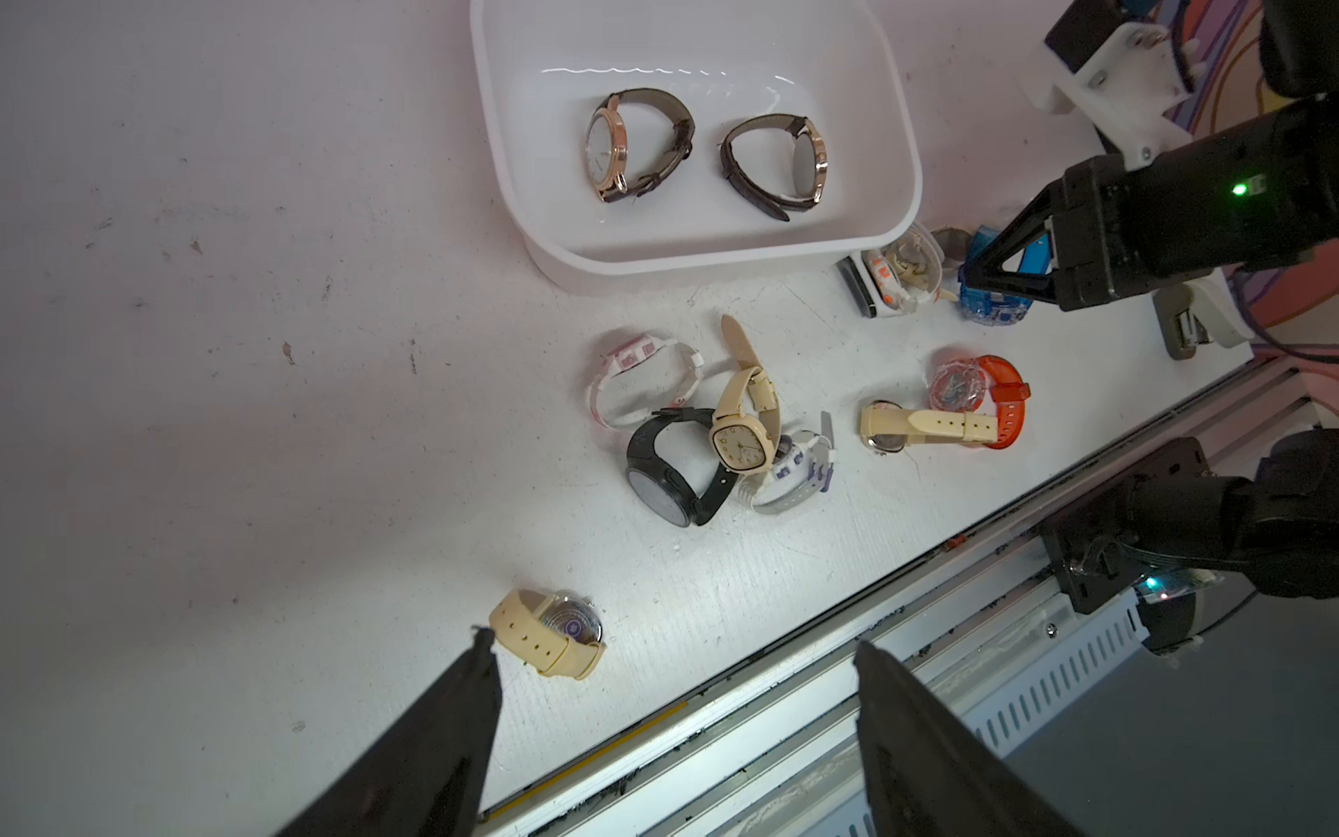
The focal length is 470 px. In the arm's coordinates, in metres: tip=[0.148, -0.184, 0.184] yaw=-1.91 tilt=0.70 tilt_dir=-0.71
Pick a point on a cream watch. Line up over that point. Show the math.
Cream watch: pixel (550, 642)
Spot straight below the gripper: (579, 564)
Error right in the image ≈ -0.017 m
Error up in the image ≈ -0.020 m
Image right, in the arm's axes = (cos(yaw), sin(yaw)) = (cos(-1.91), sin(-1.91)) = (-0.333, -0.943)
Image up, in the arm's axes = (-sin(yaw), cos(yaw)) = (0.943, -0.333)
Move = error right · image right + error up · image up = -0.017 · (-0.333, -0.943) + (-0.020) · (0.943, -0.333) = (-0.013, 0.023) m
Target = tip + move = (0.148, -0.184) + (-0.013, 0.023) = (0.135, -0.161) m
Distance to move = √((-0.013)² + 0.023²) = 0.026 m
Lined up already (within 0.02 m)? 0.026 ≥ 0.02, so no
